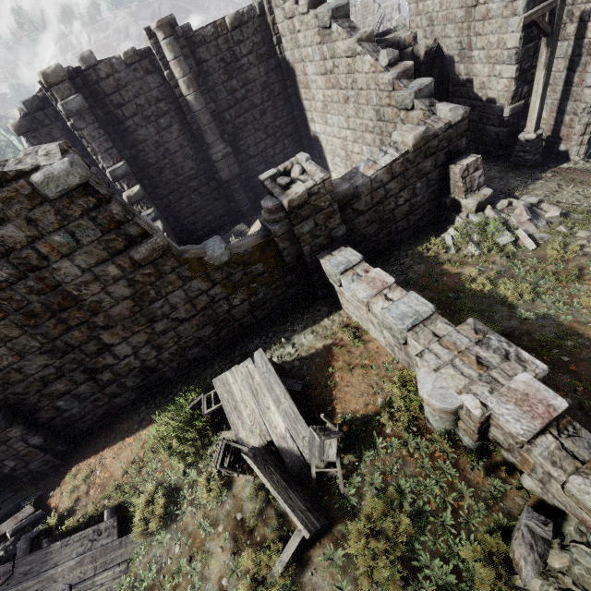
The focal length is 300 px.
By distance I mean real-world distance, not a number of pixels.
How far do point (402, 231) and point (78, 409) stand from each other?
1066cm

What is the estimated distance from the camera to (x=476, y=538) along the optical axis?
4219 mm

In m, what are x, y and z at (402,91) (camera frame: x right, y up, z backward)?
(3.16, 6.02, -8.74)

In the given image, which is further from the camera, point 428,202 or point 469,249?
point 428,202

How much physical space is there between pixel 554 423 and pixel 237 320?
276 inches

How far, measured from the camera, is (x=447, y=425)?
4.97 metres

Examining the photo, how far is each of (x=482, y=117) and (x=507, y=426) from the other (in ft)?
42.3

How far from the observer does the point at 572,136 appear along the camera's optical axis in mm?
10305

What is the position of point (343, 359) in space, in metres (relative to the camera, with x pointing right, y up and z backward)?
(1.19, -1.57, -7.25)

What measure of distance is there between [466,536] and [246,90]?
1675 centimetres

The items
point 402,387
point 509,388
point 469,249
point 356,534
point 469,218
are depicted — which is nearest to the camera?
point 509,388

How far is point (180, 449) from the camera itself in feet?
21.3

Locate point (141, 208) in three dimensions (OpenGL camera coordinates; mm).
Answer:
(-6593, 3742, -12672)

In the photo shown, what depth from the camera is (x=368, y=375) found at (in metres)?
6.70

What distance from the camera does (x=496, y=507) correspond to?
4383mm

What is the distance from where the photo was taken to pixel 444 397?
175 inches

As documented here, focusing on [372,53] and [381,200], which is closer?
[381,200]

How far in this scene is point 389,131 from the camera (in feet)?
33.3

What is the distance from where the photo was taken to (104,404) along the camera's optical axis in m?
8.09

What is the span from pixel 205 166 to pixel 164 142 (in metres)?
2.00

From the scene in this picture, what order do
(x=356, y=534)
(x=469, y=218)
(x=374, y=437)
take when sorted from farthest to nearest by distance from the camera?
(x=469, y=218), (x=374, y=437), (x=356, y=534)

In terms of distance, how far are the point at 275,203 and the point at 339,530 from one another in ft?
21.7
